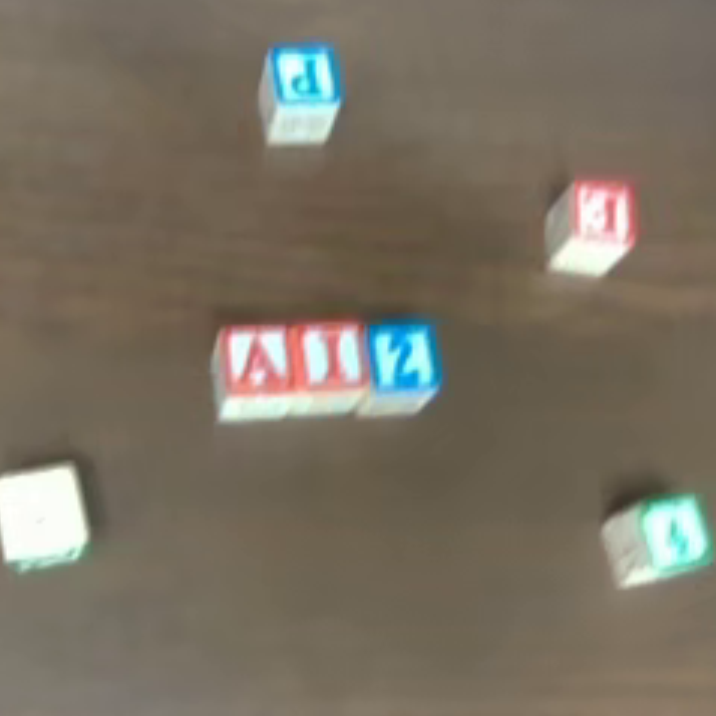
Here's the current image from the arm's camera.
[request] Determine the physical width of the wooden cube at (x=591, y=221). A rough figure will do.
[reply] About 4 centimeters across.
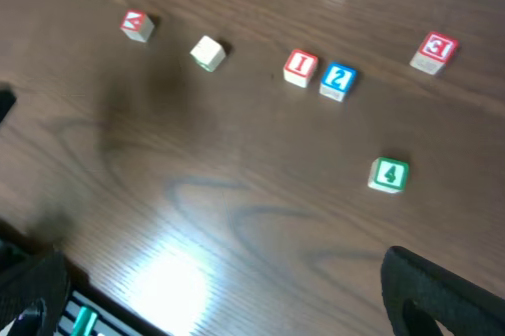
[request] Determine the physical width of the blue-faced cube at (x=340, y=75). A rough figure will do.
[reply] About 3 centimeters across.
